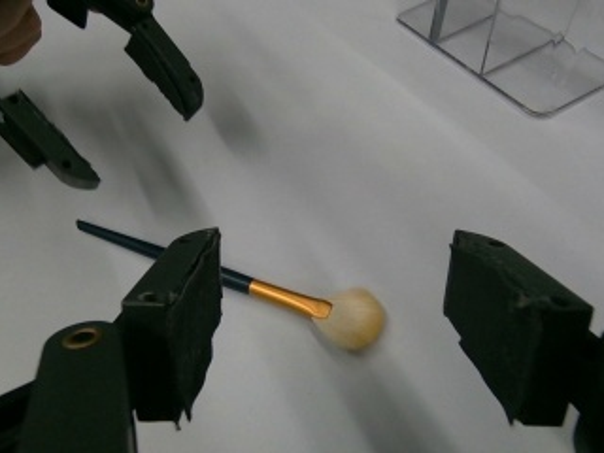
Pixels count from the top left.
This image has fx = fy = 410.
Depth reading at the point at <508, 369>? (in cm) ~7.6 cm
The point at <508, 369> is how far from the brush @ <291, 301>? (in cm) ~9.9 cm
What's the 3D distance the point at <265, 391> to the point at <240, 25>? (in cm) ~26.4 cm
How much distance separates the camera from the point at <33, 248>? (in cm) ~21.4 cm
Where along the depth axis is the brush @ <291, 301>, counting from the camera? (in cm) ~16.5 cm
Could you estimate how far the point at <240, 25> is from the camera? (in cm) ~30.6 cm
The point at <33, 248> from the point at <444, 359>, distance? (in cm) ~20.8 cm
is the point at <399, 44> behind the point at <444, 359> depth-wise yes
